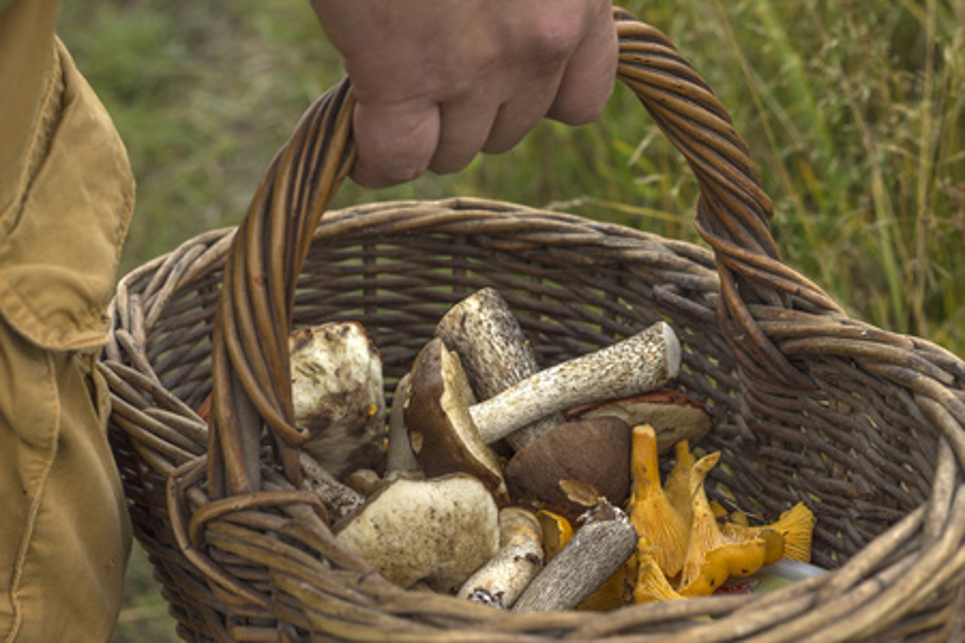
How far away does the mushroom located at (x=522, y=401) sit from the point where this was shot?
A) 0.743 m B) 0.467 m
A
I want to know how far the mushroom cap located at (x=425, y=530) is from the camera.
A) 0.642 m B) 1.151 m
A
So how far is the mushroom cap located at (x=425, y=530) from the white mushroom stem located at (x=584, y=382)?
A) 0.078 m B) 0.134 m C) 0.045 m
B
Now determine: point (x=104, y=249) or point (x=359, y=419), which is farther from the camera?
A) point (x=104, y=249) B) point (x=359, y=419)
B
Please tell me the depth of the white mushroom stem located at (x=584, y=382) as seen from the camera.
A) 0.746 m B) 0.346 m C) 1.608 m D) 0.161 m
A
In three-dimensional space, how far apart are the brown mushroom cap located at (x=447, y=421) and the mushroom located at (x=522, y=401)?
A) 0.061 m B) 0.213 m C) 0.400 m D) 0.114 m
A
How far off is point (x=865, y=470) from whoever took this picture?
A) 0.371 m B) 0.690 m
B
